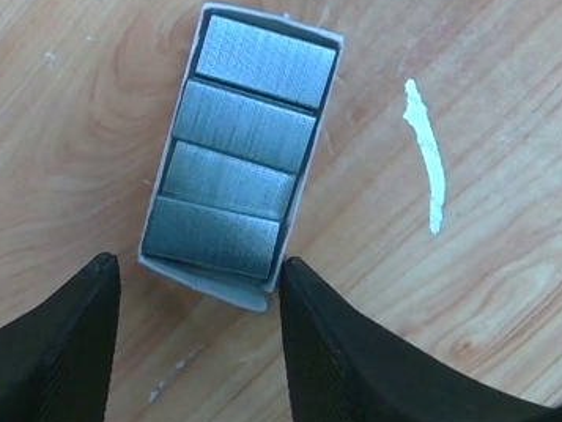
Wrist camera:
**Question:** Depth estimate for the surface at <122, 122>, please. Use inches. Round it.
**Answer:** 6 inches

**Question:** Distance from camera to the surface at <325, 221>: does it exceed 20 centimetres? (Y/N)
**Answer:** N

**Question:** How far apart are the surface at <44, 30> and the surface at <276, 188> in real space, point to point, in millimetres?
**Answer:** 63 millimetres

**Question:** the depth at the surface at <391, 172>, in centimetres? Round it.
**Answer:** 15 centimetres

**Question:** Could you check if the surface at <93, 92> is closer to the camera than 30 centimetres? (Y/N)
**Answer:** Y

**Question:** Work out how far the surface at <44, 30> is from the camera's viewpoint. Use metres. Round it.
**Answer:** 0.15 metres

